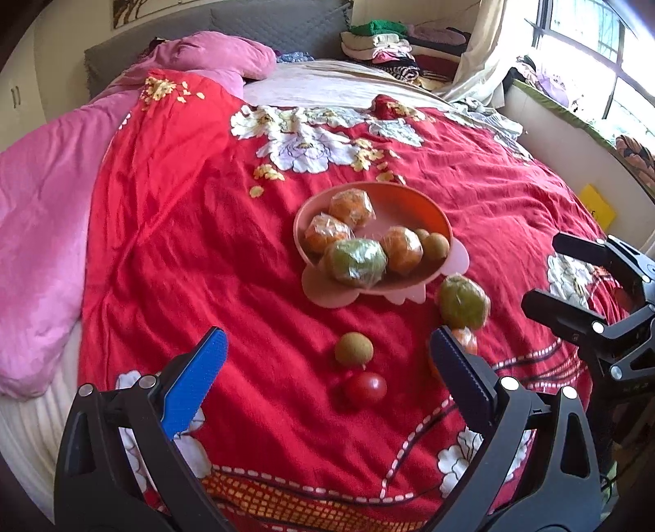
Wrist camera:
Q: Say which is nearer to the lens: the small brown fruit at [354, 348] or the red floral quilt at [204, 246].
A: the small brown fruit
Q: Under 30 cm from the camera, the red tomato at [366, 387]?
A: yes
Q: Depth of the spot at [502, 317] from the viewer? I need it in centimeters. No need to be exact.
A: roughly 19 cm
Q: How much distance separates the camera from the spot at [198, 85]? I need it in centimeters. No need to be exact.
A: roughly 32 cm
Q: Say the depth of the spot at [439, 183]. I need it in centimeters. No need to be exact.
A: roughly 31 cm
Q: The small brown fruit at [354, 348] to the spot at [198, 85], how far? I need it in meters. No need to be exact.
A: roughly 0.46 m
